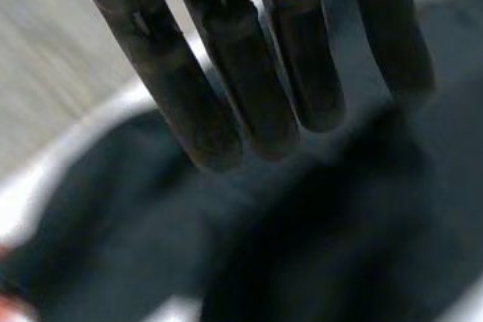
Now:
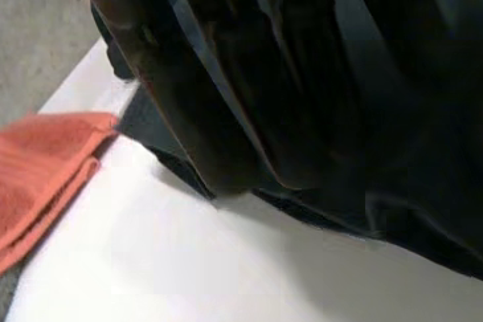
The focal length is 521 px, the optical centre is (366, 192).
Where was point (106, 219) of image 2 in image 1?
out of view
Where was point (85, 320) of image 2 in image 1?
out of view
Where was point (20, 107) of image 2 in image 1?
out of view
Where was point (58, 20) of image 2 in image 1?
[7, 135]
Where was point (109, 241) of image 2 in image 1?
out of view
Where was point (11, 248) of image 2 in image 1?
out of view
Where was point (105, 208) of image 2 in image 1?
out of view
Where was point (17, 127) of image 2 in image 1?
out of view
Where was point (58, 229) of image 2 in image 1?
out of view
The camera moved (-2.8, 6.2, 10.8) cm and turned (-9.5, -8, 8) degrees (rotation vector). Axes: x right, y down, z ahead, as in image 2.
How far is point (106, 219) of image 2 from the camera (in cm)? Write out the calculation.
Same point in image 1: out of view, so can't triangulate
Depth ≈ 28.0 cm
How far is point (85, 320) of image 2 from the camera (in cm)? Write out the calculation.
Same point in image 1: out of view, so can't triangulate
Depth ≈ 23.9 cm
